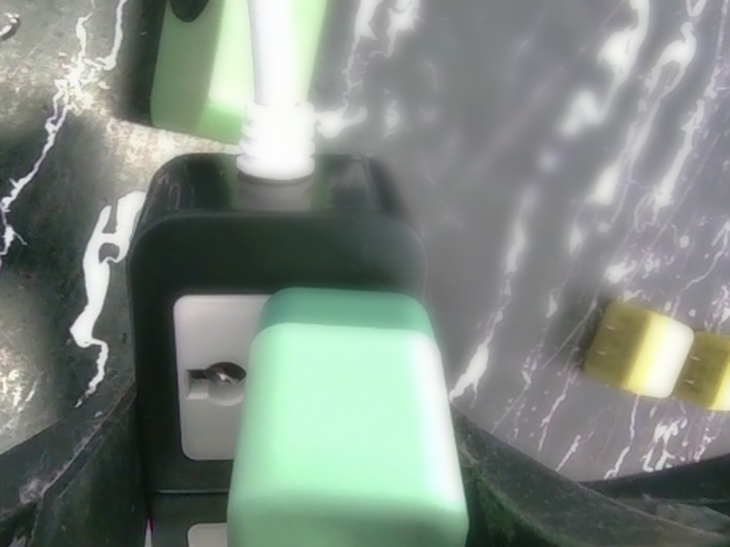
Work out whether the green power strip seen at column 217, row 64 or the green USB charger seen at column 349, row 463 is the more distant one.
green power strip
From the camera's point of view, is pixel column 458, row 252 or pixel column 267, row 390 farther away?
pixel column 458, row 252
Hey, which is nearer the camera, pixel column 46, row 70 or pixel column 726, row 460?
pixel column 46, row 70
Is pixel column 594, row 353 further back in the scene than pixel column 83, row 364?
Yep
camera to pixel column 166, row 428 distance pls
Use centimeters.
11.3
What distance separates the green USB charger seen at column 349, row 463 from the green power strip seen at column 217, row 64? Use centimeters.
12.0
